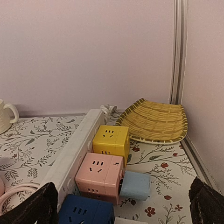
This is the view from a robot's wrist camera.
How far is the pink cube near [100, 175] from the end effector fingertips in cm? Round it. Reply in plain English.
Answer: Straight-line range from the fingertips to the pink cube near [100, 175]: 12 centimeters.
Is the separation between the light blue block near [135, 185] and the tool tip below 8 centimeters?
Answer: nope
